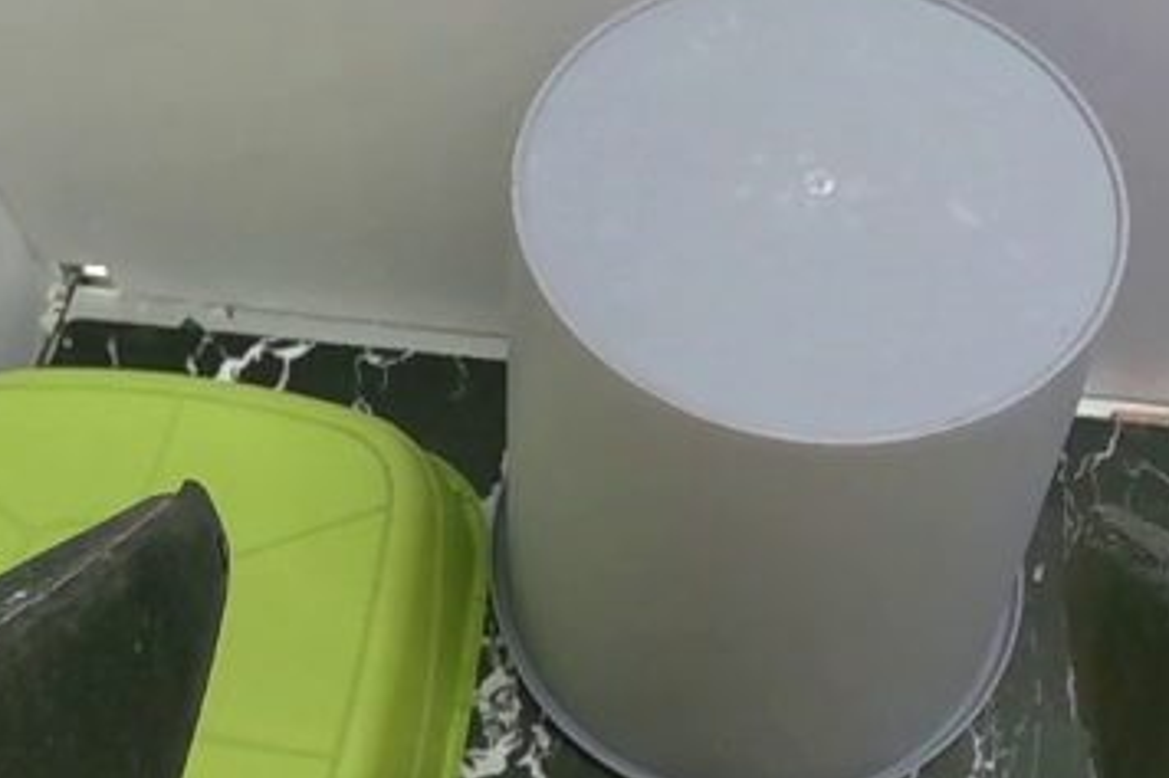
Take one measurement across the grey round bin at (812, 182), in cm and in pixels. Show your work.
Physical span ≈ 17.7 cm
Edges: (511, 382), (1073, 404)
Span in the image = √((1073 − 511)² + (404 − 382)²) = 562 px
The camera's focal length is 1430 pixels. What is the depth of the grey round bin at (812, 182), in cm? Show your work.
Distance from the camera = focal length × physical span / span in the image = 1430 × 17.7 / 562 = 45.0 cm
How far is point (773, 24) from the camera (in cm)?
48.3
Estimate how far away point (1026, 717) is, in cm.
63.0
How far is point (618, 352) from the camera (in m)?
0.407
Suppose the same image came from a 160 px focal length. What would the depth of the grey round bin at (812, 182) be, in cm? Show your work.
Distance from the camera = focal length × physical span / span in the image = 160 × 17.7 / 562 = 5.0 cm
